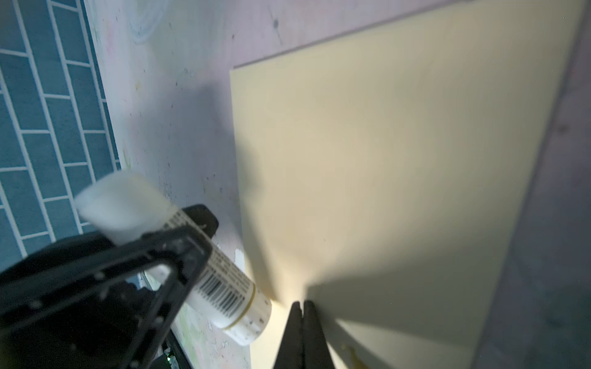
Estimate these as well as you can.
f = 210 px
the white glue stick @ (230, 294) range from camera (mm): 93
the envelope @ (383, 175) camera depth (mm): 63
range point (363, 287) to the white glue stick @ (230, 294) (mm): 58
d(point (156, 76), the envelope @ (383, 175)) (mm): 221
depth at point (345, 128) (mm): 68
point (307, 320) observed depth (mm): 81
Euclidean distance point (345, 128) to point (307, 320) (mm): 68
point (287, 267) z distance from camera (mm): 104
